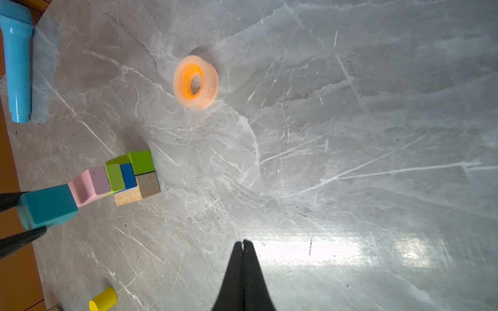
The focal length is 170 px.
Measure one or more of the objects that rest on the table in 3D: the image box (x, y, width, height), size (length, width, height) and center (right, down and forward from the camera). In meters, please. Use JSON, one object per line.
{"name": "orange tape roll", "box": [173, 55, 46, 54], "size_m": [0.051, 0.049, 0.019], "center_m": [-0.057, -0.075, 0.194]}

